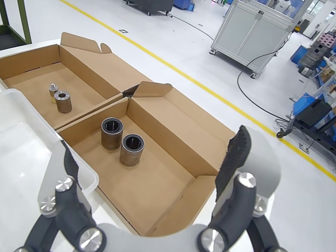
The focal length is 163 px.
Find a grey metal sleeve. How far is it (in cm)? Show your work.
Pixel: (64, 103)
Opposite edges: (60, 90), (66, 113)
Size in pixels = sqrt((66 - 60)^2 + (113 - 90)^2) = 24 px
Real size ≈ 6.2 cm
Depth = focal length * real size / size in pixels = 163 * 6.2 / 24 = 42.1 cm
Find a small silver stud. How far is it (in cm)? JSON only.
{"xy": [52, 89], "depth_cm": 44.1}
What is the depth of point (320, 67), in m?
3.765
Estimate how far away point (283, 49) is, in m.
4.917
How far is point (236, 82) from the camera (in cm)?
239.1
